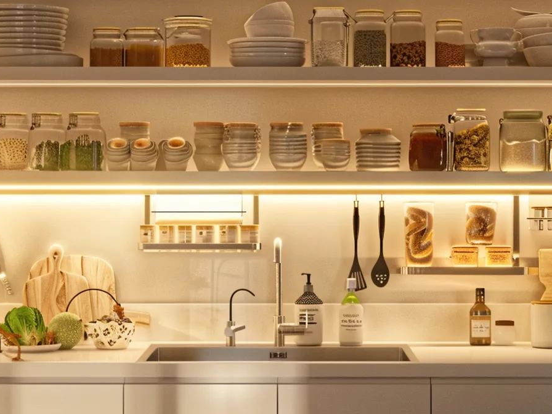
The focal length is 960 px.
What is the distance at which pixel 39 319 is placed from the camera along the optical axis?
10.2 feet

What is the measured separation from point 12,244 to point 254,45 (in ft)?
3.79

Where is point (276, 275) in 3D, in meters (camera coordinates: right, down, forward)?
(0.00, 0.24, 3.41)

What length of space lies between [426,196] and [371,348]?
0.59 m

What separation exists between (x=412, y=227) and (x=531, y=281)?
1.59 ft

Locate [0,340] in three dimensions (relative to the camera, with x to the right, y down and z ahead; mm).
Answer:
(-879, 428, 3082)

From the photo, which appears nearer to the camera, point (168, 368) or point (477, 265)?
point (168, 368)

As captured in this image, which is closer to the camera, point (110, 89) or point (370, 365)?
point (370, 365)

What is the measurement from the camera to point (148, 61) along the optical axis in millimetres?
3190

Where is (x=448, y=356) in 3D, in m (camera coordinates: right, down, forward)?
(0.55, 0.48, 3.06)

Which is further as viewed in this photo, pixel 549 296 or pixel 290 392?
pixel 549 296

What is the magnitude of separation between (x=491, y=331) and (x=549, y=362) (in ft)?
1.65

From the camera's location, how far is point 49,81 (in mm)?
3156

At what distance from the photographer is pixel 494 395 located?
113 inches

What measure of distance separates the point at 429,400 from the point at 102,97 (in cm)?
157

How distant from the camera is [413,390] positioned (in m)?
2.86

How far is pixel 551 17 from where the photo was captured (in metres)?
3.22

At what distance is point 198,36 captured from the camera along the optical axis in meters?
3.20

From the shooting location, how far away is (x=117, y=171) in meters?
3.17

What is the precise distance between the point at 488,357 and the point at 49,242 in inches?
62.7

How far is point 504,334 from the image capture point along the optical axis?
334cm
